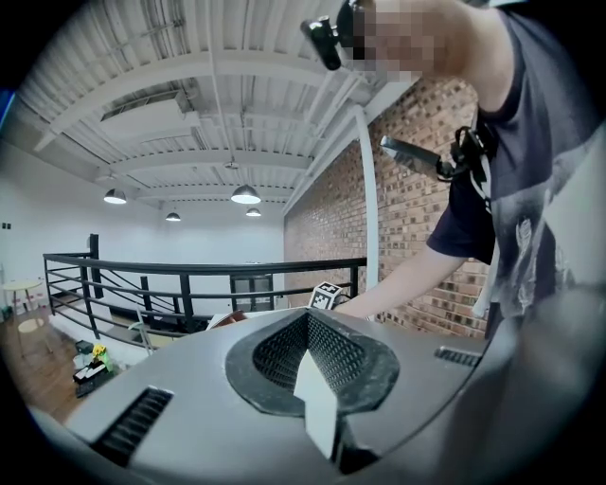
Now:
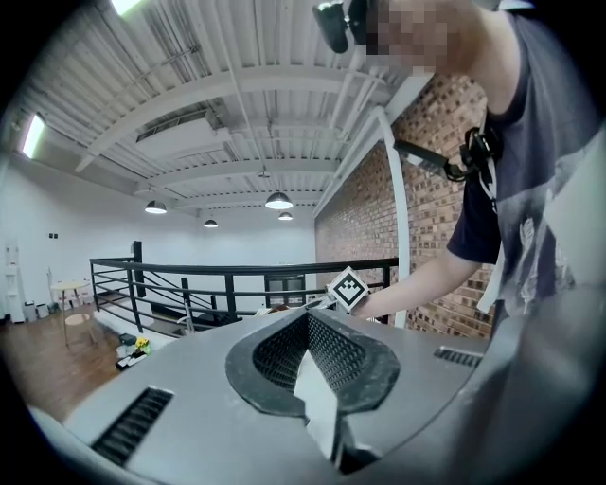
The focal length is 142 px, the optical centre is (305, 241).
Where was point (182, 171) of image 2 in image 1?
[146, 158]
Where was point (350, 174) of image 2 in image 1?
[322, 172]
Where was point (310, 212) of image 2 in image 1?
[279, 209]
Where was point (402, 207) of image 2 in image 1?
[373, 207]
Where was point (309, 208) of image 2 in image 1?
[278, 205]
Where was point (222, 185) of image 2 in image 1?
[188, 175]
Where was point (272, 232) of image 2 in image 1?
[239, 229]
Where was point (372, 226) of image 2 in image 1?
[341, 226]
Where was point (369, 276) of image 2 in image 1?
[337, 275]
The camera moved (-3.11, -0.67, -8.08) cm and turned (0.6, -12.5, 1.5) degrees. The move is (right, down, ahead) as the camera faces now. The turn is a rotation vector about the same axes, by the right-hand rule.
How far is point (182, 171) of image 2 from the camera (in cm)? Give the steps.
Same point in image 1: (146, 158)
Lens distortion: too large to triangulate
Estimated depth ≈ 249.3 cm
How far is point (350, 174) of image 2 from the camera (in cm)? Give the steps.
Same point in image 1: (322, 172)
Lens distortion: small
With the camera's turn undone = (322, 172) rotated by (-0.6, 12.5, -1.5) degrees = (353, 170)
Disparity in y = 170 − 174 = -4 px, too small to triangulate
Estimated depth ≈ 229.2 cm
